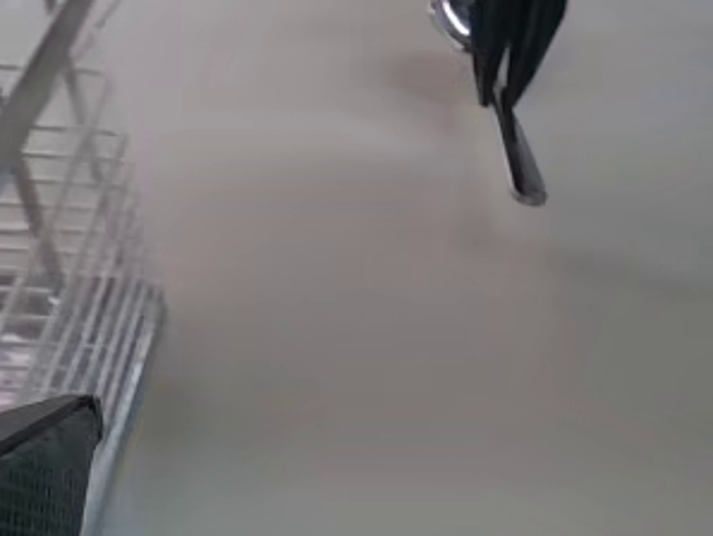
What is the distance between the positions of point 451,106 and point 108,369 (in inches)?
7.86

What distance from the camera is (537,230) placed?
1.206 feet

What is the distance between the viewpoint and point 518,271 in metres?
0.35

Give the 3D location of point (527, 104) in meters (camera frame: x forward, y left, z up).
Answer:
(0.420, -0.074, 0.070)

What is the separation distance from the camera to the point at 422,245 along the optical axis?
363mm

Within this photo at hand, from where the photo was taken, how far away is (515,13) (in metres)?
0.35

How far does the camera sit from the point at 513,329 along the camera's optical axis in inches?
13.18

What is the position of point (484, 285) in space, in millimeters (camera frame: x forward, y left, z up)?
(348, -46, -7)

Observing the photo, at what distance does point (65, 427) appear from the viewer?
3.67 inches

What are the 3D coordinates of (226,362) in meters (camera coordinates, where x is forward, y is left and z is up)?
(0.324, 0.045, -0.033)

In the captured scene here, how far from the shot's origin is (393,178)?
388 mm

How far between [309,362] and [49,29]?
0.473 feet

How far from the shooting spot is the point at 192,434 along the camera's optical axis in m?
0.30

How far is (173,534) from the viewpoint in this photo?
279mm
